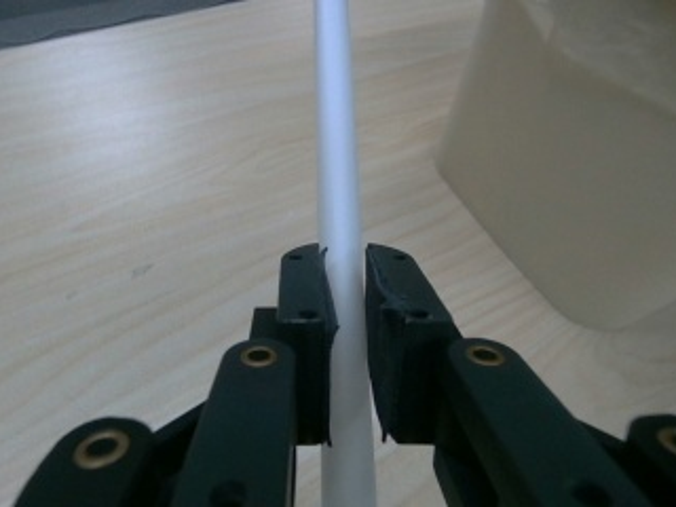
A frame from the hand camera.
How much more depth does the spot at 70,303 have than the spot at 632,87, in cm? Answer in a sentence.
Behind the spot at 632,87, at a greater camera distance, sits the spot at 70,303, by 4 cm.
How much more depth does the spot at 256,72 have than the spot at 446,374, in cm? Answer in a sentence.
Behind the spot at 446,374, at a greater camera distance, sits the spot at 256,72, by 23 cm.
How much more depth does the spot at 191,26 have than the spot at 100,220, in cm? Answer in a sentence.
Behind the spot at 100,220, at a greater camera distance, sits the spot at 191,26, by 10 cm.
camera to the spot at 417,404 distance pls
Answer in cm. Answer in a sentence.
The camera is separated from the spot at 417,404 by 8 cm.
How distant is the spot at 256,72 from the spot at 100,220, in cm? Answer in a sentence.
The distance from the spot at 100,220 to the spot at 256,72 is 15 cm.
